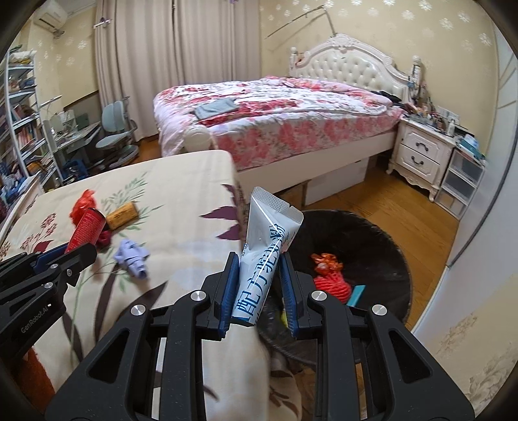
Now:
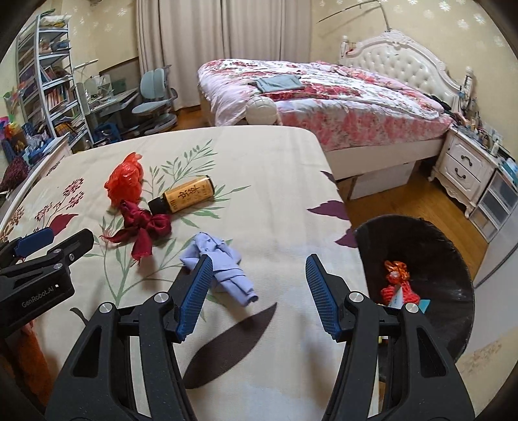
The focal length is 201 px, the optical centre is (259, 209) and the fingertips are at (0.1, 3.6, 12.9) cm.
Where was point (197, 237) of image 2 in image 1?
[122, 242]
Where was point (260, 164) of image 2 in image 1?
[176, 186]
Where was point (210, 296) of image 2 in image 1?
[128, 279]
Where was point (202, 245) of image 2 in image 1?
[123, 246]
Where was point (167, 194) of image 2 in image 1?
[107, 217]
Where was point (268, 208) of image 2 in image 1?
[173, 218]
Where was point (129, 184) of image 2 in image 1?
[84, 213]
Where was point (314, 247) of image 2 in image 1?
[199, 242]
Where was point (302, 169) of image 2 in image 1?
[207, 185]
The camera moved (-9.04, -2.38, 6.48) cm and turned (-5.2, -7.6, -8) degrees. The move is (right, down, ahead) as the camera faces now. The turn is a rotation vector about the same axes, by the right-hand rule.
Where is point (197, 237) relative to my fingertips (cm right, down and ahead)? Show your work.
In image 1: (122, 242)
Lens distortion: too large to triangulate
Estimated depth: about 15.3 cm
Right of the camera: about -5.0 cm
Down from the camera: about 2.2 cm
From the fingertips = (right, down, depth) - fingertips = (-5.0, 2.2, 15.3) - (0.1, 3.6, 12.9) = (-5.1, -1.4, 2.4) cm
Between the fingers? no
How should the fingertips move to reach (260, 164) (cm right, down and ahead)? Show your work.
In image 1: (176, 186)
Lens distortion: too large to triangulate
Estimated depth: about 26.0 cm
Right of the camera: about 0.1 cm
Down from the camera: about -6.0 cm
From the fingertips = (right, down, depth) - fingertips = (0.1, -6.0, 26.0) - (0.1, 3.6, 12.9) = (0.0, -9.6, 13.1) cm
Between the fingers? no
